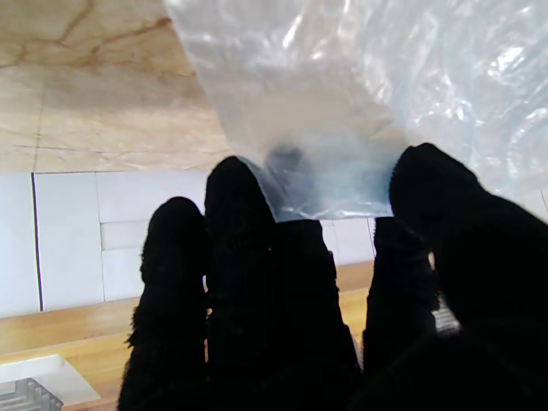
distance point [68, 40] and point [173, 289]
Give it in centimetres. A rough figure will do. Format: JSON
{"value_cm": 12}
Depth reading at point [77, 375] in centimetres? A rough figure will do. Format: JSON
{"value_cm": 30}
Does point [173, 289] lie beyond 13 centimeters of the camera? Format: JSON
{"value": false}
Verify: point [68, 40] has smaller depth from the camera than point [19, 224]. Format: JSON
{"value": true}
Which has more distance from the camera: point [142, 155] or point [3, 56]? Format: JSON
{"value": "point [142, 155]"}
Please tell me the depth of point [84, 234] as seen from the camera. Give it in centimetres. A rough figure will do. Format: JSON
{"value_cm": 32}
